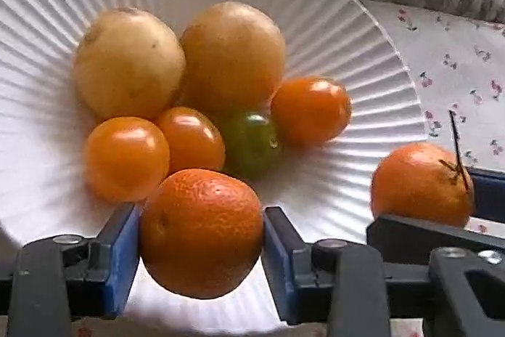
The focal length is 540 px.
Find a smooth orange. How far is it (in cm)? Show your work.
Position in the image: (201, 226)
Edge pixels: (185, 295), (217, 172)
Size in the image = √((217 - 185)² + (295 - 172)²) = 127 px
Real size ≈ 3.5 cm
Distance = focal length · real size / size in the image = 540 · 3.5 / 127 = 14.9 cm
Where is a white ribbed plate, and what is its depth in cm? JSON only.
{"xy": [19, 118], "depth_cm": 20.6}
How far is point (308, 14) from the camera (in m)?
0.282
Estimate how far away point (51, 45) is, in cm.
23.6
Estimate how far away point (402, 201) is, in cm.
16.5
